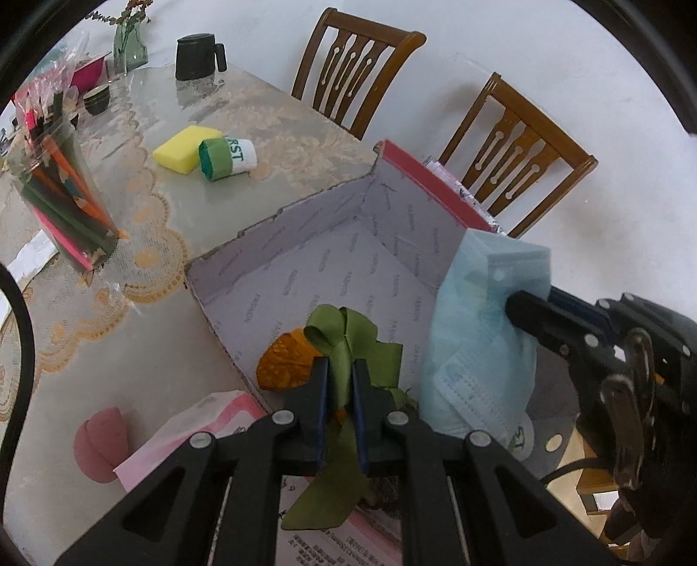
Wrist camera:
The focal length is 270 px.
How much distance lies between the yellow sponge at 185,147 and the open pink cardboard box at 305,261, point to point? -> ~18.8 centimetres
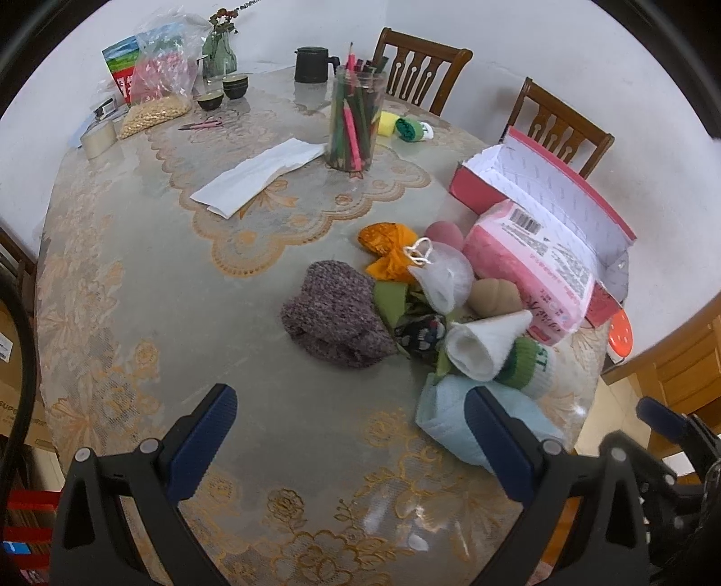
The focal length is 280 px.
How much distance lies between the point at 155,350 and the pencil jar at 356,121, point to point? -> ~31.2 centimetres
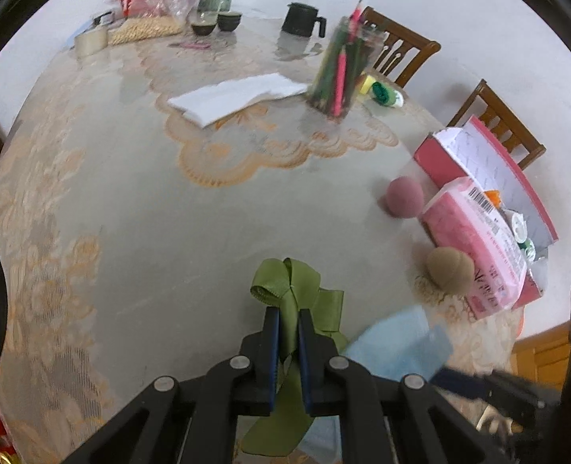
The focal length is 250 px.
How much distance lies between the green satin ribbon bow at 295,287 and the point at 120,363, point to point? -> ~11.9 centimetres
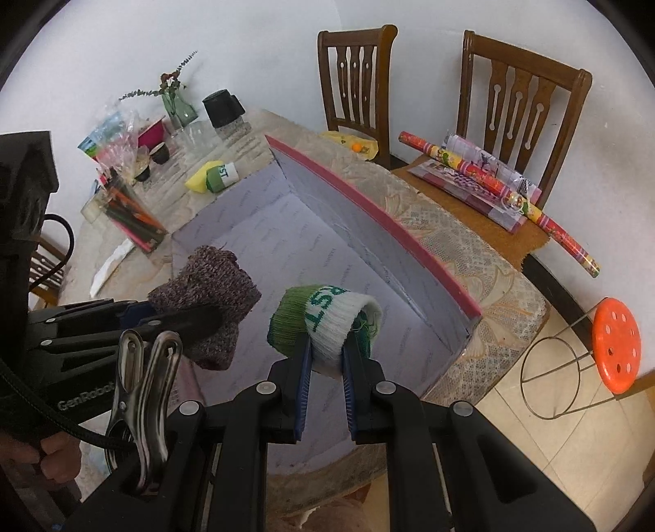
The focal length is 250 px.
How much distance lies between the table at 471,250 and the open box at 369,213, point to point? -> ~13.2 centimetres
